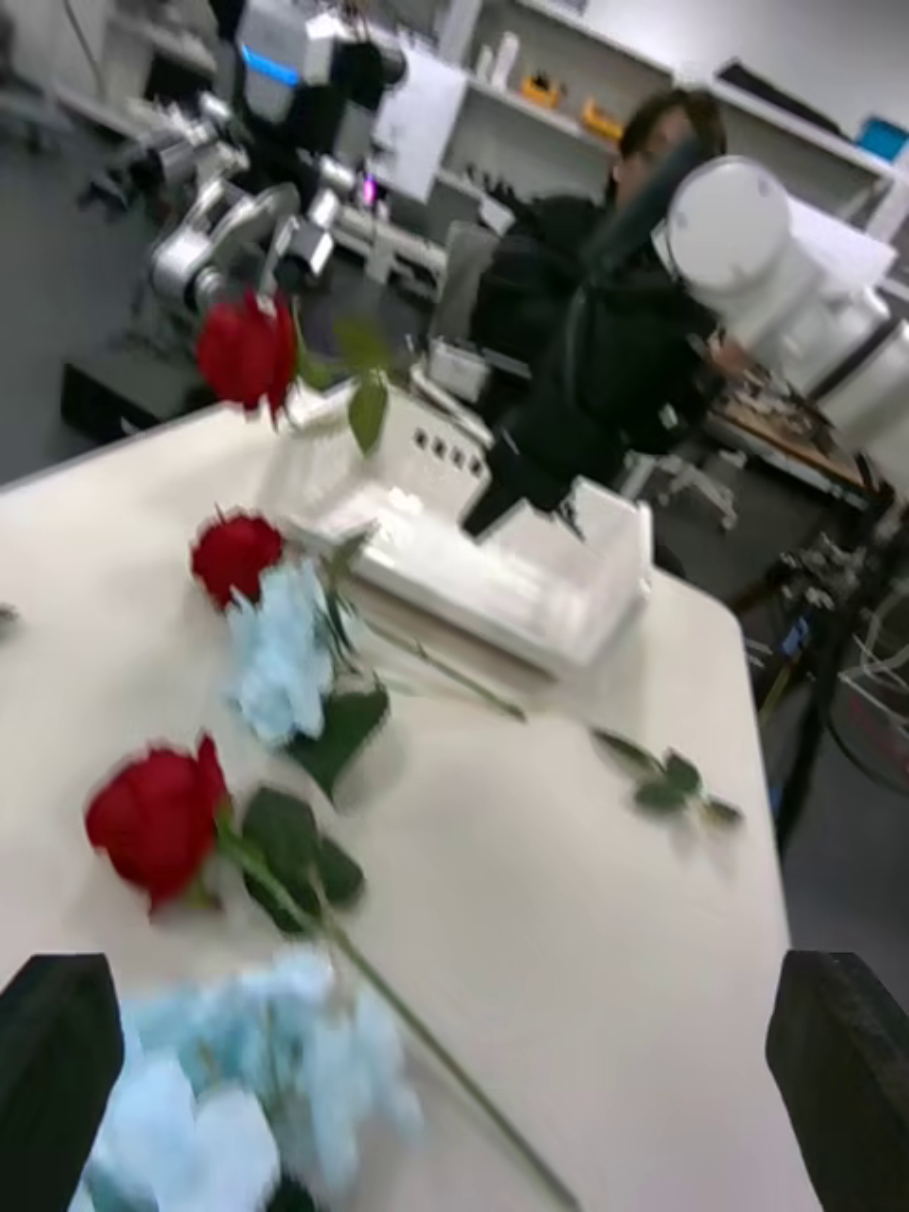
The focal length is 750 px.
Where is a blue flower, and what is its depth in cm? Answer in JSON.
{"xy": [283, 654], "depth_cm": 47.3}
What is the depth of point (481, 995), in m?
0.424
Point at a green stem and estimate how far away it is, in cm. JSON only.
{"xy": [228, 839], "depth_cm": 39.4}
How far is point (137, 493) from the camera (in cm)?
69.1
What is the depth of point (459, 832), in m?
0.515
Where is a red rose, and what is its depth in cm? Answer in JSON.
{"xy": [160, 822], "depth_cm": 36.5}
